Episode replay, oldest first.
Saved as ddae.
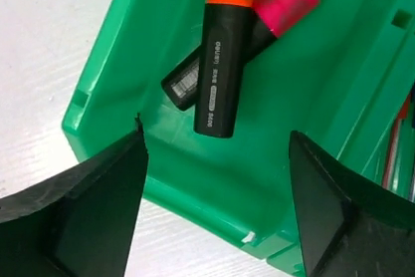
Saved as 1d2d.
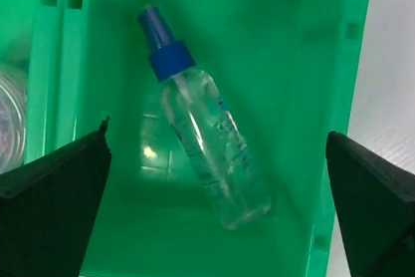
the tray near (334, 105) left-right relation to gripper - right
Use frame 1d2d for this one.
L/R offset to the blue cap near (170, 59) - 0.03 m to the left
